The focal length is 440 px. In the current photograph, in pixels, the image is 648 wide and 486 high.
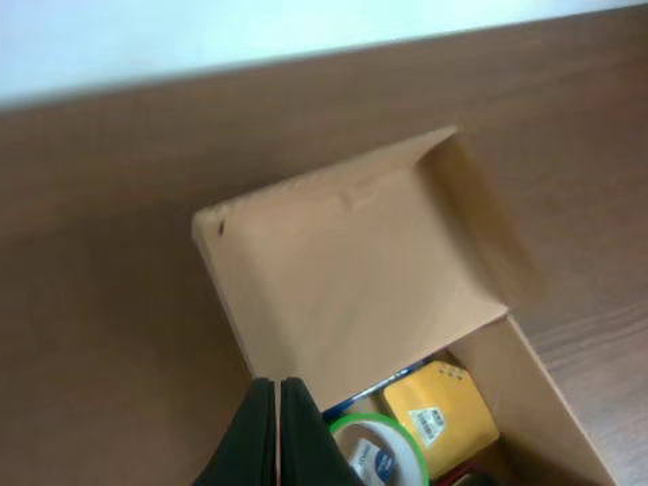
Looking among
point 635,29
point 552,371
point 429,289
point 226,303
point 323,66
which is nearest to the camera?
point 226,303

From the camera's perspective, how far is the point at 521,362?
1.113ft

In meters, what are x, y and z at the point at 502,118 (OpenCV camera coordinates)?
(0.217, -0.153, 0.556)

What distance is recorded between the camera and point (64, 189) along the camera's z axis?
0.39m

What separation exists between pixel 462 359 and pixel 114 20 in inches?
17.36

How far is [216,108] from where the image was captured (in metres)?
0.46

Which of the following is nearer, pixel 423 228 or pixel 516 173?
pixel 423 228

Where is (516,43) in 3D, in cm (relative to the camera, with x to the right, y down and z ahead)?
(25.8, -26.9, 61.4)

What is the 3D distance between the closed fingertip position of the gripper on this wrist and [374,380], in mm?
210

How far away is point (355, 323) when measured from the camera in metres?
0.30

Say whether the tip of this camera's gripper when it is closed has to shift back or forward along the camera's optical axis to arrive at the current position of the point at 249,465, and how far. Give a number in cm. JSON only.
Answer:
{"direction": "back", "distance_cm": 3.6}

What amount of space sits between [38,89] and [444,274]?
42.3 cm

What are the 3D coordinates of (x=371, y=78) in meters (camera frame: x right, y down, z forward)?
(0.056, -0.196, 0.530)

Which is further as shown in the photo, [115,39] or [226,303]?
[115,39]

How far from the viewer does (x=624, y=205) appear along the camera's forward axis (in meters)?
0.55

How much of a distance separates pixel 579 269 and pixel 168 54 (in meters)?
0.49

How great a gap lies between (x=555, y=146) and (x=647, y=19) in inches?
13.00

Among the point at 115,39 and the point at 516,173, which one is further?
the point at 516,173

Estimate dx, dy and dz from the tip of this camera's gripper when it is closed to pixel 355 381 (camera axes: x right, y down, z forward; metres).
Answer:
(0.030, 0.056, 0.193)

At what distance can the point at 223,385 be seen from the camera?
0.36 m

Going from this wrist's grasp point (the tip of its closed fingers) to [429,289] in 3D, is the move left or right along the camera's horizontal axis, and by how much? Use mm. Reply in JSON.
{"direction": "right", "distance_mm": 84}

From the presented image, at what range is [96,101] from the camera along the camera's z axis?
1.419 feet

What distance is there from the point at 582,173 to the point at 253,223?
447mm

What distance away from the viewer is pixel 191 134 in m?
0.45

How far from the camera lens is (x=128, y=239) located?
0.39m

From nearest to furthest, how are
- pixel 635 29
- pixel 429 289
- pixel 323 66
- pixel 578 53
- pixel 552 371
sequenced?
pixel 429 289
pixel 552 371
pixel 323 66
pixel 578 53
pixel 635 29

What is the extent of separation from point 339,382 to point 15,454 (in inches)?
9.93
